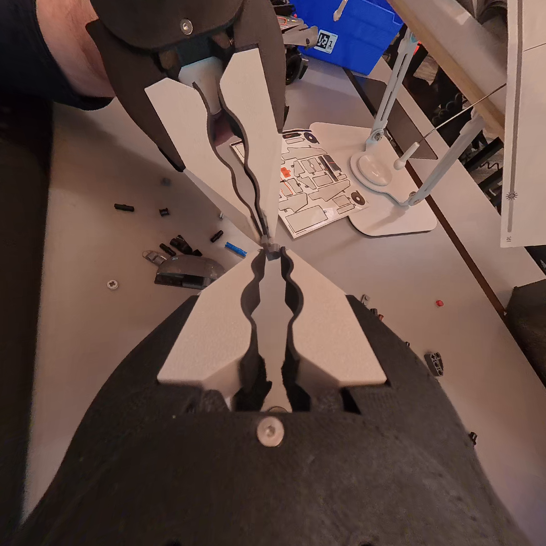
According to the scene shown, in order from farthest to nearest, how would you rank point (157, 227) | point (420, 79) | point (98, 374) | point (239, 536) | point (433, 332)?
1. point (420, 79)
2. point (433, 332)
3. point (157, 227)
4. point (98, 374)
5. point (239, 536)

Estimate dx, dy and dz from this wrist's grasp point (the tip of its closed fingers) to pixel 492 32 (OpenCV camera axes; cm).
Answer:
(17.4, -17.7, 3.0)

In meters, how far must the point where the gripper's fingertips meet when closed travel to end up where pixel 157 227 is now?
0.144

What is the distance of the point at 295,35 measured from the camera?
1.201 feet

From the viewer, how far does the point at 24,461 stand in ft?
0.453

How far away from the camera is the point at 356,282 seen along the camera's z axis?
0.272 metres

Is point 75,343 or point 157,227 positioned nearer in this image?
point 75,343

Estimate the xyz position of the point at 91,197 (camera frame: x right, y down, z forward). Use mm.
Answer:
(-177, -73, 223)

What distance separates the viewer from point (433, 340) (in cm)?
26.8

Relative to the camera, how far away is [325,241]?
0.287 m

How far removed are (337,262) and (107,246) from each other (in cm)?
23.9

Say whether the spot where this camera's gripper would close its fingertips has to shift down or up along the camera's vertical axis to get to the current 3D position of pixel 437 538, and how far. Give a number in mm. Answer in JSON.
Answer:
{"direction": "down", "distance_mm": 58}

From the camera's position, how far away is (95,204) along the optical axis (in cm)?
22.1

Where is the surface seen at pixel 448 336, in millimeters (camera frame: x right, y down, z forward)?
(212, 77, 278)

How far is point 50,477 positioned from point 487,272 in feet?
1.739

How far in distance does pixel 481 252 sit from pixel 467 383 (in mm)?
228

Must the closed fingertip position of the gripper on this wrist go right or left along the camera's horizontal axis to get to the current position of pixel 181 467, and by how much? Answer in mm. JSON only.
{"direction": "left", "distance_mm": 18}

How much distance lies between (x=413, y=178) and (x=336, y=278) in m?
0.281

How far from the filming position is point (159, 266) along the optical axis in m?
0.209

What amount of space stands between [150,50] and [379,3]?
2.248 ft

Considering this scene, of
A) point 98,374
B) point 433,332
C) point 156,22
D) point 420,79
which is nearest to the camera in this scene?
point 156,22

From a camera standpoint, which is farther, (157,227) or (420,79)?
(420,79)

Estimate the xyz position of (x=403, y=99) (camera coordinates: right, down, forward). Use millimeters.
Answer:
(305, -406, 537)

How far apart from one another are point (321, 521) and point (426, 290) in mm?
325

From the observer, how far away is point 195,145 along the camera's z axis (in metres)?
0.127

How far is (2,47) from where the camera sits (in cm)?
16.4

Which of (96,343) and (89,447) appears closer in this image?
(89,447)
